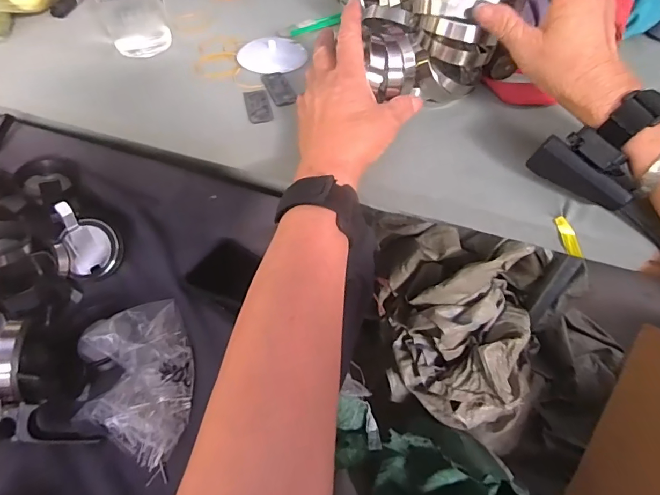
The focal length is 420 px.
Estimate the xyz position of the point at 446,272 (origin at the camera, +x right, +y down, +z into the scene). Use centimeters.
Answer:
(17.8, 3.6, 65.6)

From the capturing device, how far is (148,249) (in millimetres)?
525

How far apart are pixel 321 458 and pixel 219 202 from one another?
419mm

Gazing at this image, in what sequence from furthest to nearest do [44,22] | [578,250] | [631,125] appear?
[44,22], [578,250], [631,125]

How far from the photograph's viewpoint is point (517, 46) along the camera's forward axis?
31.5cm

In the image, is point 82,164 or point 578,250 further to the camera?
point 82,164

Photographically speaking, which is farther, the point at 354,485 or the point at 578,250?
the point at 354,485

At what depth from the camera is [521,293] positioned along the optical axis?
27.00 inches

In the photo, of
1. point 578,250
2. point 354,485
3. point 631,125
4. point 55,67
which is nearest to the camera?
point 631,125

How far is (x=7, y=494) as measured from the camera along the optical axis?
0.39 metres

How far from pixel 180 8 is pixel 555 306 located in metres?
0.77

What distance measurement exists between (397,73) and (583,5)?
137 mm

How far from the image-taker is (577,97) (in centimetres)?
30.3

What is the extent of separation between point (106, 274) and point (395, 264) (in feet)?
1.32

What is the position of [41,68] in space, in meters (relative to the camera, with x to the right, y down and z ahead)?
(-0.324, -0.203, 0.464)

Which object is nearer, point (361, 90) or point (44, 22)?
point (361, 90)

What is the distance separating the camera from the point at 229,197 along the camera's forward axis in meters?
0.58

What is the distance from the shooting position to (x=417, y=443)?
0.72 m

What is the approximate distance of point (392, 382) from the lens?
714 millimetres

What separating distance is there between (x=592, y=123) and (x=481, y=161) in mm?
83

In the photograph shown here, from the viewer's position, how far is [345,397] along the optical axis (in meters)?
0.74

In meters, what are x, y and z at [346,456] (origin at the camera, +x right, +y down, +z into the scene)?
(0.027, 0.337, 0.717)

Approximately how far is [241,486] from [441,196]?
0.24 m
